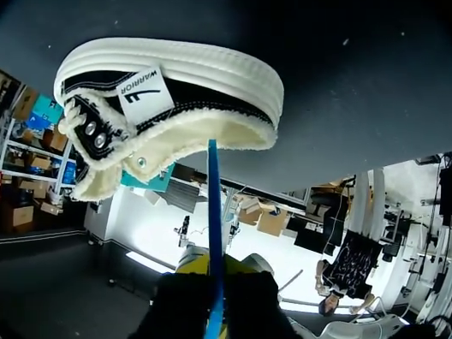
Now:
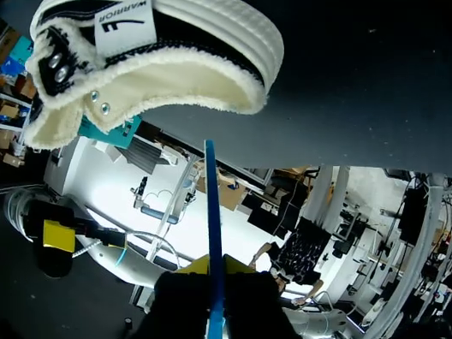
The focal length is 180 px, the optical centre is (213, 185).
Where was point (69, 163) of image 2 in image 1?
[109, 209]
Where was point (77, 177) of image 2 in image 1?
[118, 222]
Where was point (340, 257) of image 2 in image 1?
[390, 260]
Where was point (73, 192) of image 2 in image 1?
[115, 236]
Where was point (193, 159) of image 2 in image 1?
[231, 193]
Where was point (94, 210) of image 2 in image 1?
[139, 252]
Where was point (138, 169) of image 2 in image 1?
[178, 209]
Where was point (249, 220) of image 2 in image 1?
[296, 243]
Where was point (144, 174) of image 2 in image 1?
[185, 213]
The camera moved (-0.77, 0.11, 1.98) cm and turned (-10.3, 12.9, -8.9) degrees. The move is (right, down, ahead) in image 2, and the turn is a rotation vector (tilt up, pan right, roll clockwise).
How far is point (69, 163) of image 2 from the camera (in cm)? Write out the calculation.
Same point in image 1: (109, 209)
Lens distortion: too large to triangulate
Depth ≈ 276.8 cm
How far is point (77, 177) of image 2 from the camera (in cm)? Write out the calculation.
Same point in image 1: (118, 222)
Lens distortion: too large to triangulate
Depth ≈ 295.3 cm
